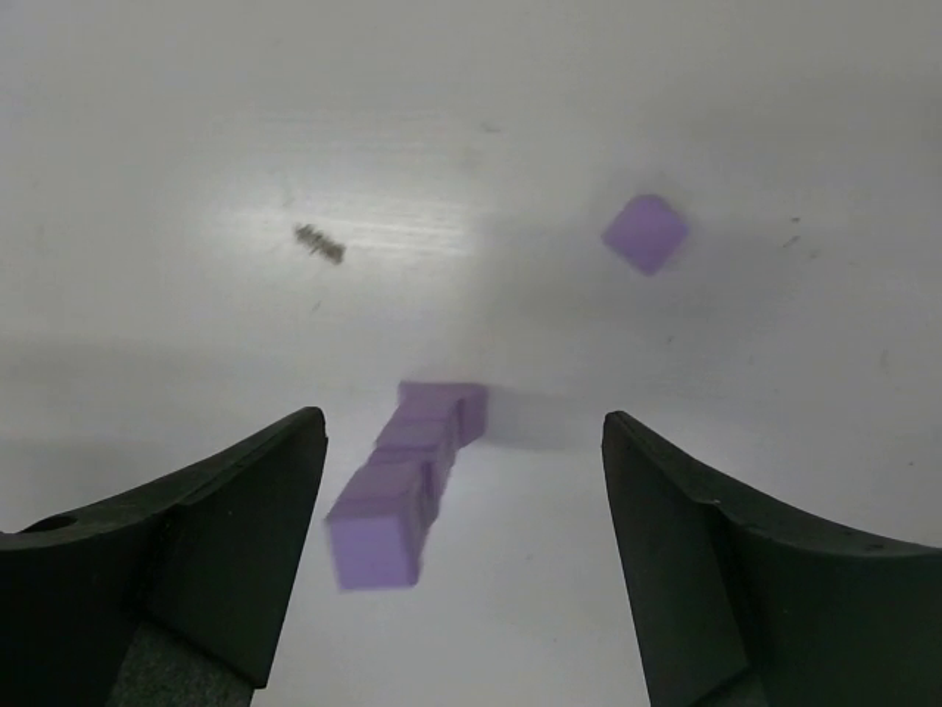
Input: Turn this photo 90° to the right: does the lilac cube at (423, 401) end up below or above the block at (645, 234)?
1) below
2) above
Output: 2)
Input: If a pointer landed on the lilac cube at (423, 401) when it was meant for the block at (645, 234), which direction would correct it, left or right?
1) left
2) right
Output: 2)
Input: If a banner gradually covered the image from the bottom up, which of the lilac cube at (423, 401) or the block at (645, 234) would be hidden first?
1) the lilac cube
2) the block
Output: 1)
